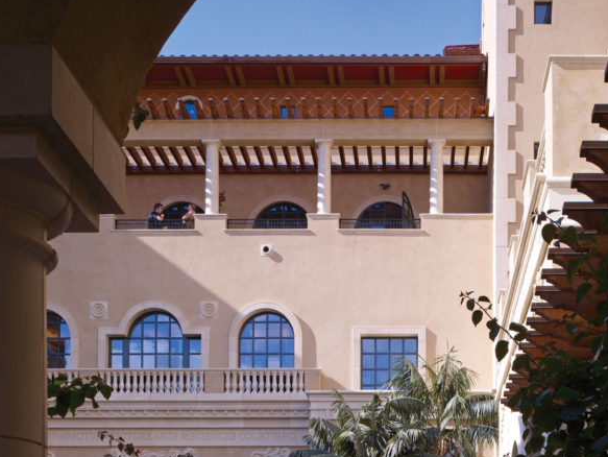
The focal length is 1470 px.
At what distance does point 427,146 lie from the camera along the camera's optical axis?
3971 cm

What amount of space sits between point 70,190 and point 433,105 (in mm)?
34473

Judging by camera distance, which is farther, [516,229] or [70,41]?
[516,229]

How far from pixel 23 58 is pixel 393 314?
3252cm

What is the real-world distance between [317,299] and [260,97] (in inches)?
250

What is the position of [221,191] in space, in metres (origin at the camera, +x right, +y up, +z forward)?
(-2.39, 1.08, 42.69)

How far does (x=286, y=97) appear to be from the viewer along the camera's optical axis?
3965 cm

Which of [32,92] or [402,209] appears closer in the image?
[32,92]

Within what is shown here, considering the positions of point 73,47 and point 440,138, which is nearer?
point 73,47

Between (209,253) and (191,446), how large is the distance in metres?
5.01

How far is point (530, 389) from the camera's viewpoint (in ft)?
21.4

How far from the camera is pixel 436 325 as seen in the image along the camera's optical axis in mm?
36681

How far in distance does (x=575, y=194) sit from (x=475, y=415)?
18.7m

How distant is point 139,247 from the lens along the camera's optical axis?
1483 inches

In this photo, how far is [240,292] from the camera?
37.3 m

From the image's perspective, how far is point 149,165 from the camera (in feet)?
138

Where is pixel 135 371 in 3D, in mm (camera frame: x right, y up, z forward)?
(-4133, -3511, 36303)

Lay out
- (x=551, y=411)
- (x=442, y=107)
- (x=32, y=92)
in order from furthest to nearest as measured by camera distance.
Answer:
(x=442, y=107), (x=551, y=411), (x=32, y=92)

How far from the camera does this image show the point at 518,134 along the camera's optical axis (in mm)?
36629

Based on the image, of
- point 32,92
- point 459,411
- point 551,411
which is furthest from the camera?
point 459,411

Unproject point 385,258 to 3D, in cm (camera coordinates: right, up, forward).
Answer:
(207, -76, 3723)

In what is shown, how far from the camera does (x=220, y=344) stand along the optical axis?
37.1m

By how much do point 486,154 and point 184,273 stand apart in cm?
933
